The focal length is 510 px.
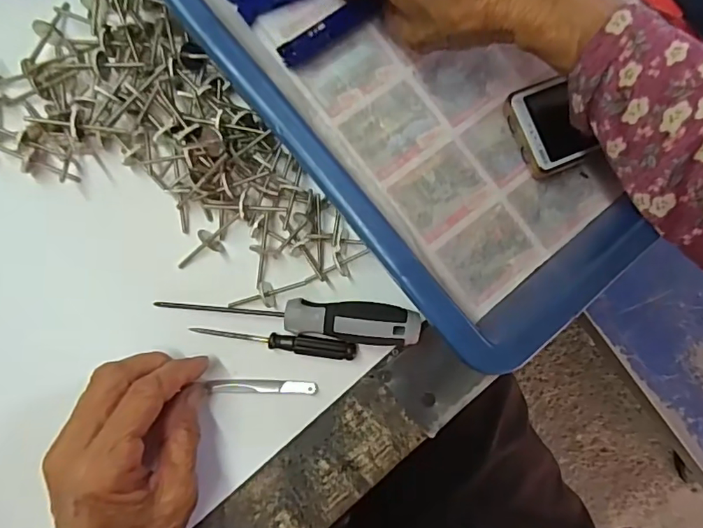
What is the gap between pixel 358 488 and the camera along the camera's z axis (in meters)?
0.30

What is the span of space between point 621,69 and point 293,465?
0.885 ft

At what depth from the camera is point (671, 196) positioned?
0.738 feet

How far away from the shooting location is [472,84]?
321 millimetres

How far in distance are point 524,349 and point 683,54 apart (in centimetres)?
15.2

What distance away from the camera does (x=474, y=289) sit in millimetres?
306

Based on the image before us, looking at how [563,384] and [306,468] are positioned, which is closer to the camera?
[306,468]

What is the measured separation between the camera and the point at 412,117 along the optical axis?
316 mm

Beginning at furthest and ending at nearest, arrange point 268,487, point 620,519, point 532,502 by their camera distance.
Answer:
1. point 620,519
2. point 532,502
3. point 268,487

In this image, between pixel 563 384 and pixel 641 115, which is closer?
pixel 641 115

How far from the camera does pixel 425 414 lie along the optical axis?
30.7cm

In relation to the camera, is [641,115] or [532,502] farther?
[532,502]

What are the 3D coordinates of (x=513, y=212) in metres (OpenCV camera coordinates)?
(0.103, -0.032, 0.312)

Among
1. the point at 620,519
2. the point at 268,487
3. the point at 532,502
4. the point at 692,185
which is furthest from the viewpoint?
the point at 620,519

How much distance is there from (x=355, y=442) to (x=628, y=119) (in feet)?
0.75

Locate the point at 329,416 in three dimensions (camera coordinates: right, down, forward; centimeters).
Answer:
(-1.1, 9.0, 30.6)

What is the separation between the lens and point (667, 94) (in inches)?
8.48

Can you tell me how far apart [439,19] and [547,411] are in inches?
35.74

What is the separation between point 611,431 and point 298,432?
922 mm

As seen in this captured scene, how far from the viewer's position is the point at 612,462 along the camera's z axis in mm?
983

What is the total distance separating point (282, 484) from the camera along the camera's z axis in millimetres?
301

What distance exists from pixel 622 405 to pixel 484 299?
878 millimetres

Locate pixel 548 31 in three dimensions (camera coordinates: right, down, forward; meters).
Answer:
(0.092, -0.107, 0.229)
